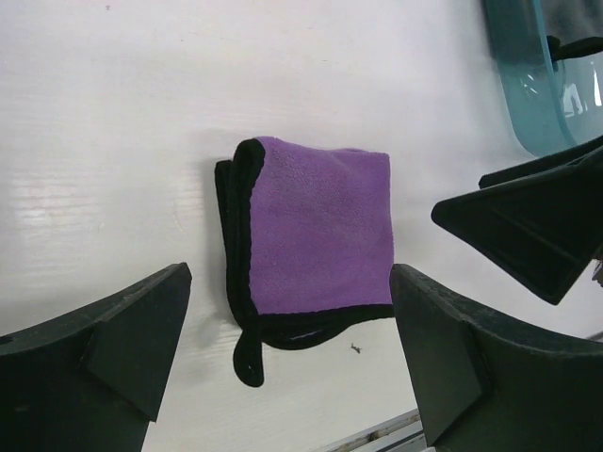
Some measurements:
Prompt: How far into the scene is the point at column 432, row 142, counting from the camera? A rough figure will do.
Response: 14 in

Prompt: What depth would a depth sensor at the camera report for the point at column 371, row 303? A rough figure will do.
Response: 11 in

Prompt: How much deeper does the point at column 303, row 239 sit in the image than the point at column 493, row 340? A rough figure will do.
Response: 8 in

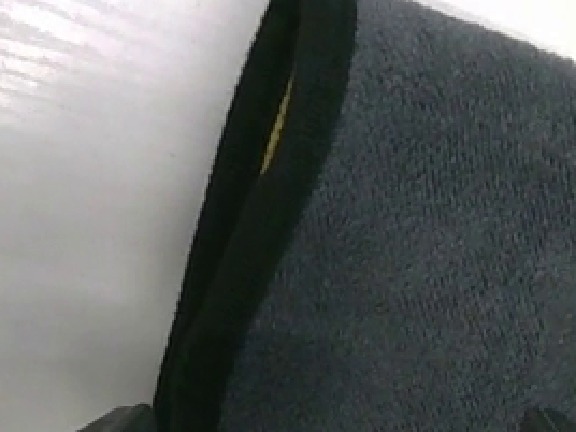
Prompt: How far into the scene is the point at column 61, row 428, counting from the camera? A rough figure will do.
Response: 7 in

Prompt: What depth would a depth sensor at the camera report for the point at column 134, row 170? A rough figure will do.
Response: 7 in

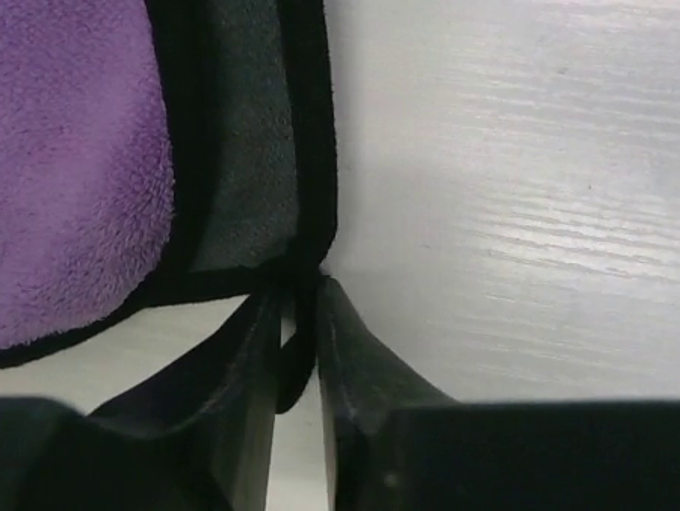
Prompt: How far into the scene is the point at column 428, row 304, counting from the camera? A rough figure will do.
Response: 6 in

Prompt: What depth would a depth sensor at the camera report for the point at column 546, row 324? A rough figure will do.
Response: 6 in

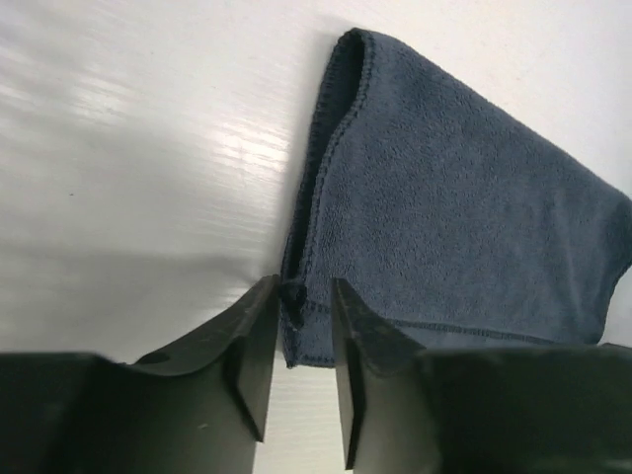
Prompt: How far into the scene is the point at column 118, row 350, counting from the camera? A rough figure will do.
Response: 6 in

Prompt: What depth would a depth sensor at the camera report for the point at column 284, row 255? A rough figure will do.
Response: 7 in

